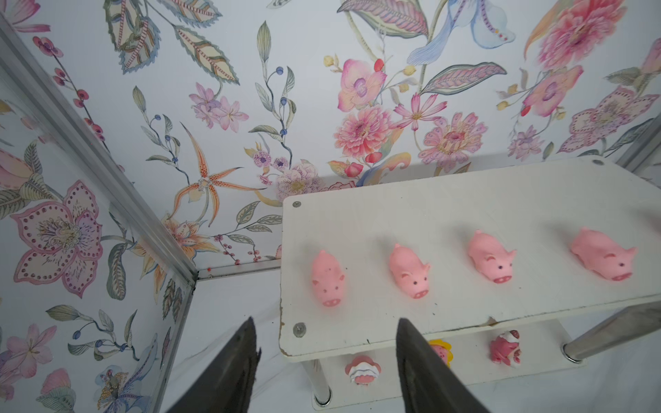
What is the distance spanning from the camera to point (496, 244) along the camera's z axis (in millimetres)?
233

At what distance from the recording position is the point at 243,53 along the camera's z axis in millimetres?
365

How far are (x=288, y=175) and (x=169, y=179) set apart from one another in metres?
0.248

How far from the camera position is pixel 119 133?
41.6 centimetres

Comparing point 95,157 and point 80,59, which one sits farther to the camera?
point 95,157

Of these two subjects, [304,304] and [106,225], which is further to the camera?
[106,225]

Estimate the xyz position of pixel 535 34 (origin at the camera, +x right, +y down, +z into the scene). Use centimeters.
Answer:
(36.1, -27.1, 40.1)

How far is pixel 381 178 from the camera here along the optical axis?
1.865 feet

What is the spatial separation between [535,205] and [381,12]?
1.105 feet

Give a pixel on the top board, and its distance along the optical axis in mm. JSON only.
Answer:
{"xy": [465, 200], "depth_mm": 314}

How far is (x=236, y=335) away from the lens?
0.271 feet

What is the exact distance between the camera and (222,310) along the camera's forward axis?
0.586 metres

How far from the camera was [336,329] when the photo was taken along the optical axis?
0.692ft

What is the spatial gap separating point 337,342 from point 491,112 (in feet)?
1.737

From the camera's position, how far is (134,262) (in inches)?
19.94

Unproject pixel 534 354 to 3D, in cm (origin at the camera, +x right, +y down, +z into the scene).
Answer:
(38.2, 26.5, 42.7)

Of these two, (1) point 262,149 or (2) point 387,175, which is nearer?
(1) point 262,149

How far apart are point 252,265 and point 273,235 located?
0.128 meters
